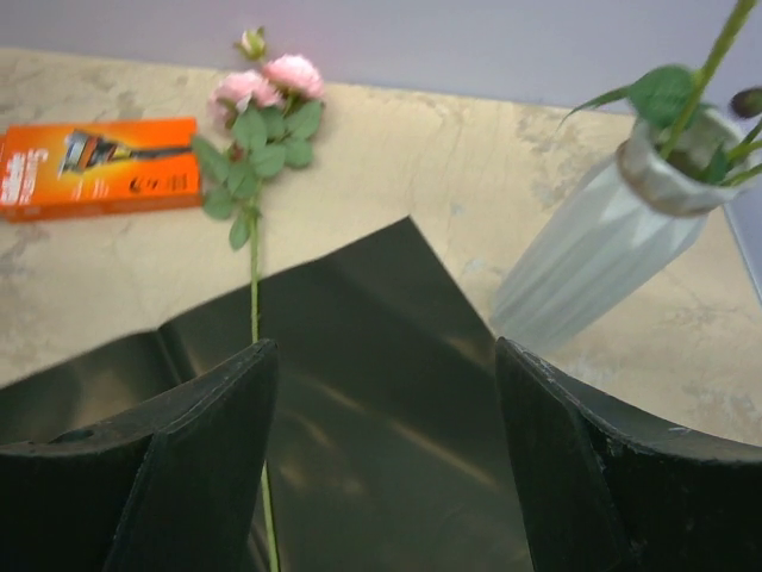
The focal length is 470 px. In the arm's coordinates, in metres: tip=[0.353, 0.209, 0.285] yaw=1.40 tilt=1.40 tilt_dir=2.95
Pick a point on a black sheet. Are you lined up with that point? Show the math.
Black sheet: pixel (387, 453)
Where the gripper would land if lowered vertically: (356, 477)
Offset right in the picture ≈ 0.024 m
Offset up in the picture ≈ 0.019 m
Picture right, in the arm's axes = (cos(yaw), sin(yaw)) = (cos(1.40), sin(1.40)) = (0.170, 0.985)
Picture up, in the arm's axes = (-sin(yaw), cos(yaw)) = (-0.985, 0.170)
Move = offset right × picture right + offset up × picture up = 0.024 × (0.170, 0.985) + 0.019 × (-0.985, 0.170) = (-0.015, 0.027) m
Goal = tip + move = (0.353, 0.209) + (-0.015, 0.027) = (0.338, 0.236) m
Length of the move = √((-0.015)² + 0.027²) = 0.031 m
Lined up (within 0.02 m)? 0.031 ≥ 0.02, so no
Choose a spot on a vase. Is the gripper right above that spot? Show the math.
Vase: pixel (634, 213)
Where the gripper would land if lowered vertically: (356, 477)
Offset right in the picture ≈ 0.147 m
Offset up in the picture ≈ 0.115 m
Picture right, in the arm's axes = (cos(yaw), sin(yaw)) = (cos(1.40), sin(1.40)) = (0.170, 0.985)
Picture up, in the arm's axes = (-sin(yaw), cos(yaw)) = (-0.985, 0.170)
Move = offset right × picture right + offset up × picture up = 0.147 × (0.170, 0.985) + 0.115 × (-0.985, 0.170) = (-0.088, 0.164) m
Goal = tip + move = (0.353, 0.209) + (-0.088, 0.164) = (0.265, 0.373) m
Length of the move = √((-0.088)² + 0.164²) = 0.186 m
Lined up (within 0.02 m)? 0.186 ≥ 0.02, so no
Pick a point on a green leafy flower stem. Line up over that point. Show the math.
Green leafy flower stem: pixel (270, 136)
Where the gripper would land if lowered vertically: (356, 477)
Offset right in the picture ≈ -0.105 m
Offset up in the picture ≈ 0.333 m
Picture right, in the arm's axes = (cos(yaw), sin(yaw)) = (cos(1.40), sin(1.40)) = (0.170, 0.985)
Picture up, in the arm's axes = (-sin(yaw), cos(yaw)) = (-0.985, 0.170)
Move = offset right × picture right + offset up × picture up = -0.105 × (0.170, 0.985) + 0.333 × (-0.985, 0.170) = (-0.346, -0.047) m
Goal = tip + move = (0.353, 0.209) + (-0.346, -0.047) = (0.007, 0.162) m
Length of the move = √((-0.346)² + (-0.047)²) = 0.349 m
Lined up already (within 0.02 m)? 0.349 ≥ 0.02, so no
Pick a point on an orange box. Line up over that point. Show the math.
Orange box: pixel (83, 169)
Where the gripper would land if lowered vertically: (356, 477)
Offset right in the picture ≈ -0.275 m
Offset up in the picture ≈ 0.267 m
Picture right, in the arm's axes = (cos(yaw), sin(yaw)) = (cos(1.40), sin(1.40)) = (0.170, 0.985)
Picture up, in the arm's axes = (-sin(yaw), cos(yaw)) = (-0.985, 0.170)
Move = offset right × picture right + offset up × picture up = -0.275 × (0.170, 0.985) + 0.267 × (-0.985, 0.170) = (-0.310, -0.225) m
Goal = tip + move = (0.353, 0.209) + (-0.310, -0.225) = (0.043, -0.016) m
Length of the move = √((-0.310)² + (-0.225)²) = 0.383 m
Lined up already (within 0.02 m)? 0.383 ≥ 0.02, so no
